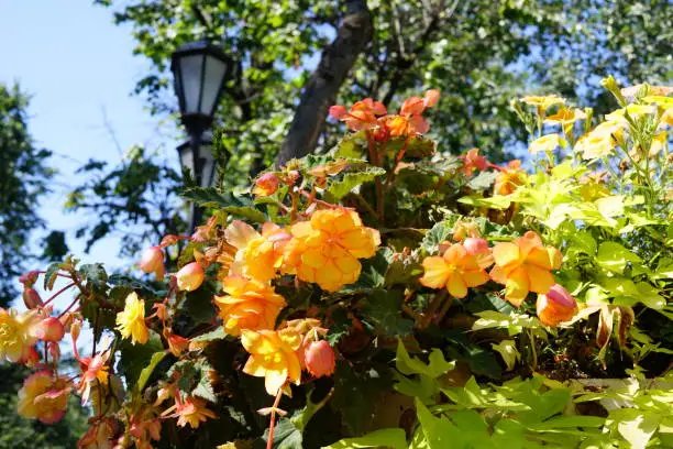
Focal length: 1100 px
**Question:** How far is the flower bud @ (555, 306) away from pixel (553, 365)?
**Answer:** approximately 13.3 cm

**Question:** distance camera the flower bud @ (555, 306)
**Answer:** approximately 88.9 cm

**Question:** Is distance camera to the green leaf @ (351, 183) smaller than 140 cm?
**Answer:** yes

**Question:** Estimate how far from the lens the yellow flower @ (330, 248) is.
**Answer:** approximately 90.1 cm

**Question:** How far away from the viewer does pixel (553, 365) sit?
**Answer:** approximately 100.5 cm

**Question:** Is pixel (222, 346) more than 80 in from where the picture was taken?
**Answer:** no

